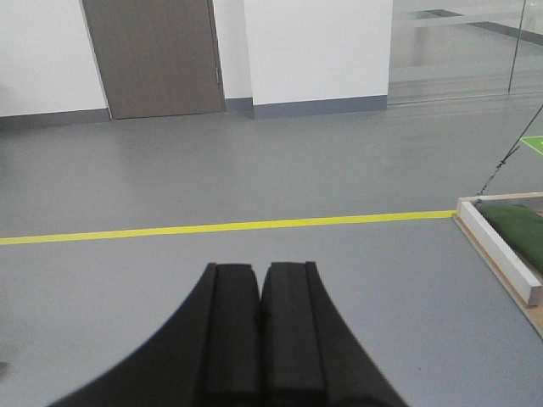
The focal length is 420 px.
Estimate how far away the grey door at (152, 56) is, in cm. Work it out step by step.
Physical size ≈ 88.3 cm
Opposite edges: (97, 60), (218, 52)
Size in pixels = √((218 - 97)² + (60 - 52)²) = 121 px
Depth = focal length · physical size / size in pixels = 420 · 88.3 / 121 = 306.5 cm
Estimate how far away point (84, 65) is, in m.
3.062
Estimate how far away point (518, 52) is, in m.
2.809
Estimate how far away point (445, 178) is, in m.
1.967
